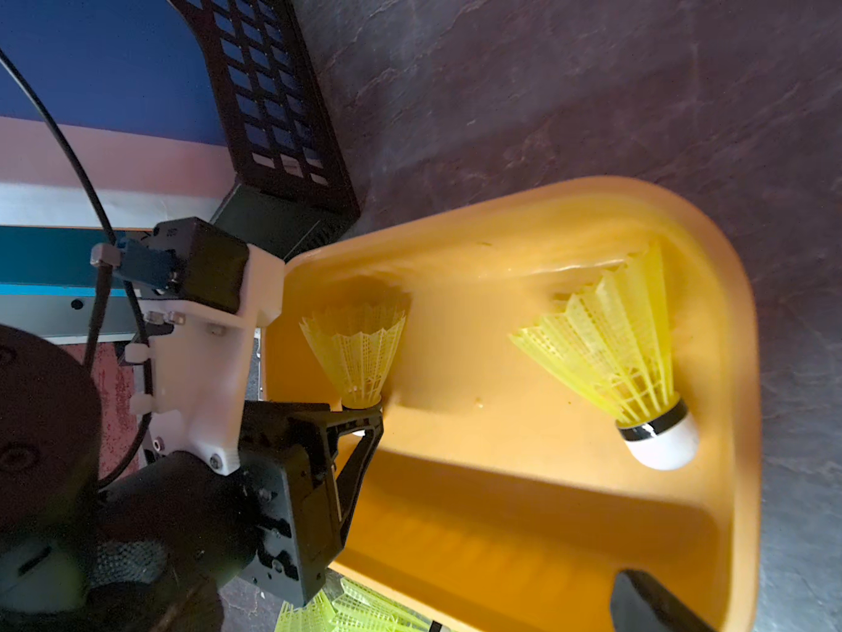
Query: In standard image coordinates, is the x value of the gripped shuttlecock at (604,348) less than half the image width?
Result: no
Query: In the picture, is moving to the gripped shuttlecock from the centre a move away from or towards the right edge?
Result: towards
